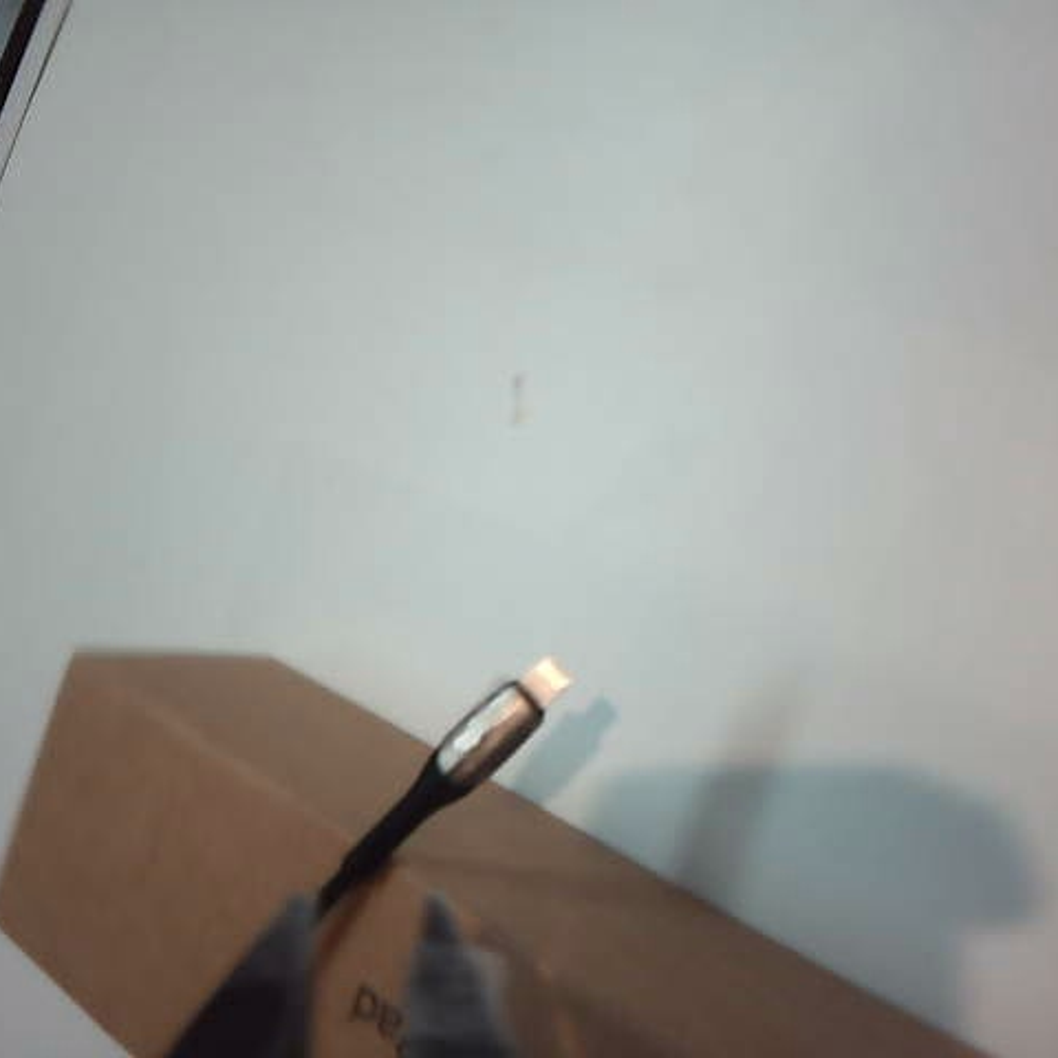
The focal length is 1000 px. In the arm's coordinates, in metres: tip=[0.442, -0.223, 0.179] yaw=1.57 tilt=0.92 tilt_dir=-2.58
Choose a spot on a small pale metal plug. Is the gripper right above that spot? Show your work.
Small pale metal plug: at (549, 677)
Going straight down, the gripper lands at: (800, 857)
Offset right in the picture ≈ -0.026 m
Offset up in the picture ≈ 0.032 m
Picture right, in the arm's axes = (cos(yaw), sin(yaw)) = (cos(1.57), sin(1.57)) = (0.001, 1.000)
Picture up, in the arm's axes = (-sin(yaw), cos(yaw)) = (-1.000, 0.001)
Move = offset right × picture right + offset up × picture up = -0.026 × (0.001, 1.000) + 0.032 × (-1.000, 0.001) = (-0.032, -0.026) m
New position = tip + move = (0.442, -0.223) + (-0.032, -0.026) = (0.410, -0.249) m
Distance to move = √((-0.032)² + (-0.026)²) = 0.041 m
Lined up (within 0.02 m)? 0.041 ≥ 0.02, so no
